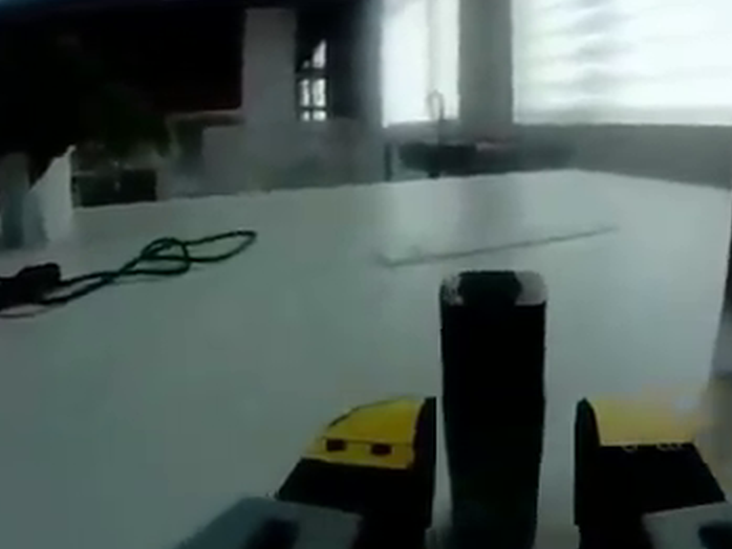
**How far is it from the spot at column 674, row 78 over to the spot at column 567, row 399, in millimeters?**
1440

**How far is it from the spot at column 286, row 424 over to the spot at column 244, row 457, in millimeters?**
28

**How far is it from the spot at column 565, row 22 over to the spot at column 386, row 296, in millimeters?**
1814

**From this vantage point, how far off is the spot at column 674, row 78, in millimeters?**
1079

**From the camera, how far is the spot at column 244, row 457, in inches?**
6.5

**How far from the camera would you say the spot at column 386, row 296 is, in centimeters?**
33.0

